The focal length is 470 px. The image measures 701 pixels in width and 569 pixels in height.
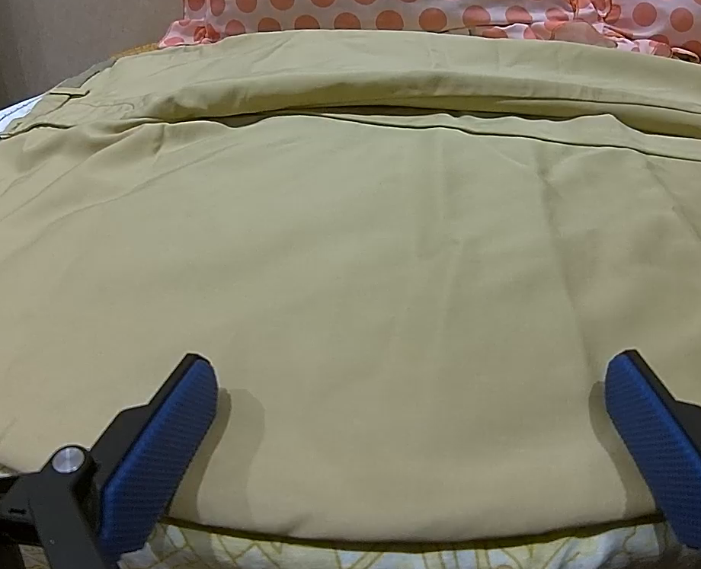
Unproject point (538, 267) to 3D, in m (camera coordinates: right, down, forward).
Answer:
(0.062, -0.005, 0.147)

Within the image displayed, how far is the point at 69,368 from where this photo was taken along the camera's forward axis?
127 millimetres

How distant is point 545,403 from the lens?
0.109m

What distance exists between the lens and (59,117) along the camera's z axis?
30.0 centimetres

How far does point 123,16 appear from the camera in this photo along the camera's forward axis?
0.588m

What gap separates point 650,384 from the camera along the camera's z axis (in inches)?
3.37

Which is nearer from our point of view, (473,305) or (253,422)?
(253,422)

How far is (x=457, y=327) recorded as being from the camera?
132 mm

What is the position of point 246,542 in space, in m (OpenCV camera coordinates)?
(-0.025, 0.058, 0.092)

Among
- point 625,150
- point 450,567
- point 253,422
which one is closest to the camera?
point 450,567

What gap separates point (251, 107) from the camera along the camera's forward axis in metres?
0.256

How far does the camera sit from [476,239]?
6.37 inches

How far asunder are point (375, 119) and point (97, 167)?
16.1 cm

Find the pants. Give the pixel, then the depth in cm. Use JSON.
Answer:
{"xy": [339, 223], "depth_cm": 17.6}

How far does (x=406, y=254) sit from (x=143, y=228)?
0.112m

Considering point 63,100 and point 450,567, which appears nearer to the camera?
point 450,567

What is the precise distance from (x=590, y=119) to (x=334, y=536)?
242 millimetres

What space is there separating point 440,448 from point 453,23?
438 mm
